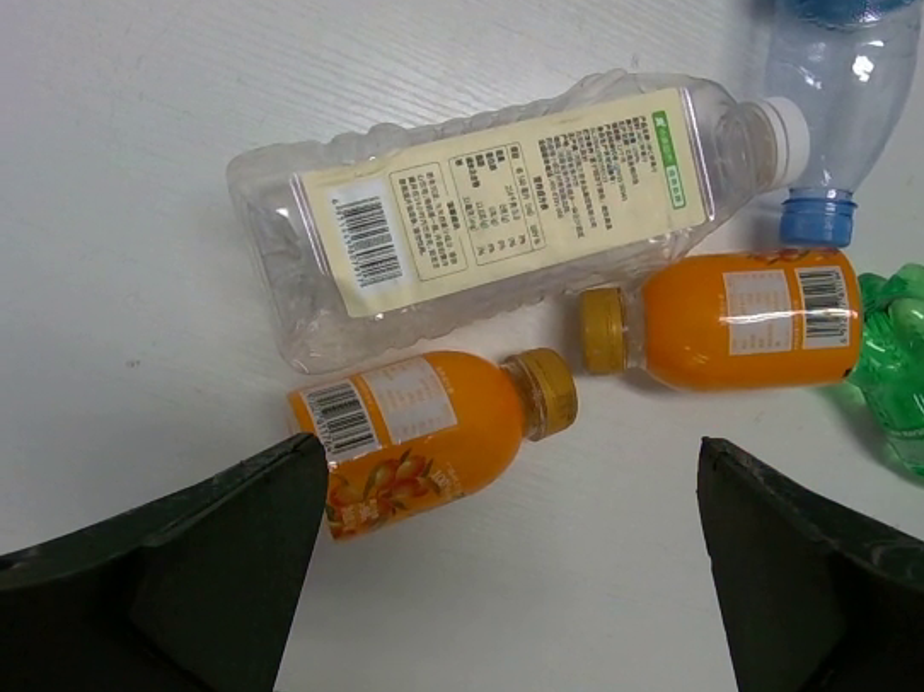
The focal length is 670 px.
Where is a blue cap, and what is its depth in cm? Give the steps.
Pixel: (812, 224)
Edges: (781, 219), (853, 221)
Span in the image = sqrt((853 - 781)^2 + (221 - 219)^2) = 72 px
Physical span: about 3.1 cm
Distance = focal length * physical span / span in the image = 670 * 3.1 / 72 = 28.8 cm
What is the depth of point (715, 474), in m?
0.133
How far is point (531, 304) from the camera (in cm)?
29.5
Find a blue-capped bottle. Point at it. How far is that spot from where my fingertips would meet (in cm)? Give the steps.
Where the fingertips would meet: at (508, 451), depth: about 14.9 cm
Blue-capped bottle: at (843, 55), depth: about 29.2 cm
Ahead = object depth - fingertip depth = 29.2 - 14.9 = 14.3 cm
Right of the fingertips: about 14.2 cm
Down from the fingertips: about -15.8 cm
Total distance = sqrt(ahead^2 + right^2 + down^2) = sqrt(14.3^2 + 14.2^2 + (-15.8)^2) = 25.6 cm
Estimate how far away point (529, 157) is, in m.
0.232
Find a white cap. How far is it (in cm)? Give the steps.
Pixel: (781, 113)
Edges: (778, 98), (792, 182)
Span in the image = sqrt((792 - 778)^2 + (182 - 98)^2) = 85 px
Physical span: about 3.6 cm
Distance = focal length * physical span / span in the image = 670 * 3.6 / 85 = 28.4 cm
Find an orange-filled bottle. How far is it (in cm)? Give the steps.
Pixel: (418, 433)
Edges: (420, 357), (464, 495)
Span in the image = sqrt((464 - 420)^2 + (495 - 357)^2) = 145 px
Physical span: about 5.8 cm
Distance = focal length * physical span / span in the image = 670 * 5.8 / 145 = 26.8 cm
